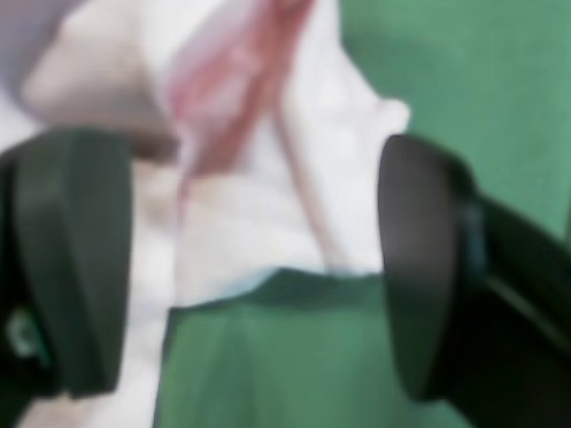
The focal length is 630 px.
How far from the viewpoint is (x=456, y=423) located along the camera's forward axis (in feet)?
0.633

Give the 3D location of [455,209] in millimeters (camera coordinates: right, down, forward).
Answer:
(23, -1, 87)

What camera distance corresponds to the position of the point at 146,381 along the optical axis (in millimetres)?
185

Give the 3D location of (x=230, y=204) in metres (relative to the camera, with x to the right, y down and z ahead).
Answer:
(-0.016, -0.003, 0.182)

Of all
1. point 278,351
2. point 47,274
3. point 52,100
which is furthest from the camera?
point 278,351

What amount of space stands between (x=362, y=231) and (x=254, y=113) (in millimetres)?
44

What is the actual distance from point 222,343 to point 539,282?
0.410ft

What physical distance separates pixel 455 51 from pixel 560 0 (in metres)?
0.035

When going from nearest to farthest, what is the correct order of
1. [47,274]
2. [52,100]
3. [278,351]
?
[47,274] < [52,100] < [278,351]

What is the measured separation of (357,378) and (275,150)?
0.242 feet

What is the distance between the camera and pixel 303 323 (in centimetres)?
19.0

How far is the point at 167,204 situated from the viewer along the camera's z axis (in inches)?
7.15

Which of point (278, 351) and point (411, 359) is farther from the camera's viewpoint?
point (278, 351)

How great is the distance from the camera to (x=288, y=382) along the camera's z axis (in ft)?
0.624

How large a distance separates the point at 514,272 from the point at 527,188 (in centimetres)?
12.1

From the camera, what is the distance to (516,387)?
0.081 m

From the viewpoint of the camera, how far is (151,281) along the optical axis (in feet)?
0.601

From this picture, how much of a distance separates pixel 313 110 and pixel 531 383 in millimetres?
104

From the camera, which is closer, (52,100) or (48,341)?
(48,341)

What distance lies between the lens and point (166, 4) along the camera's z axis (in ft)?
0.422

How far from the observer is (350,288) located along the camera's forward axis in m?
0.191

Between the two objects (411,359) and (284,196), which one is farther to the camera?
(284,196)

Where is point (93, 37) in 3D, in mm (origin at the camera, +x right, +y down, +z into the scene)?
(-43, -39, 139)
